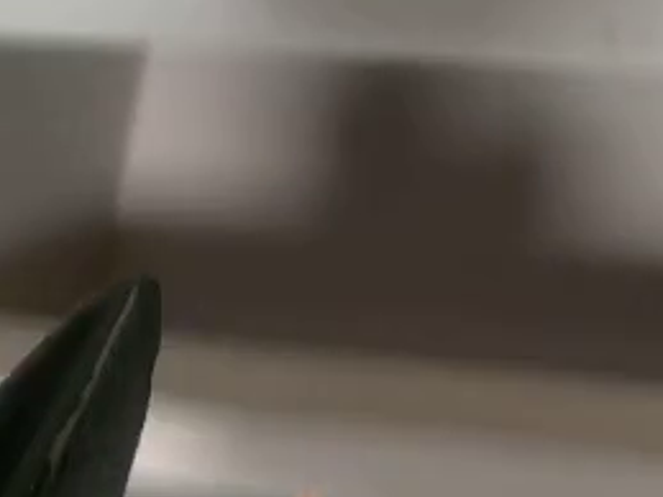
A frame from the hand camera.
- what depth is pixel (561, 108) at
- 14.8 in, roughly.
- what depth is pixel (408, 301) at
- 14.5 in, roughly.
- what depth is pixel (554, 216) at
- 14.3 in, roughly.
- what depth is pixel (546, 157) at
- 14.6 in, roughly.
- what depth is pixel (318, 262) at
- 15.0 in, roughly.
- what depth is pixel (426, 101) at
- 15.4 in, roughly.
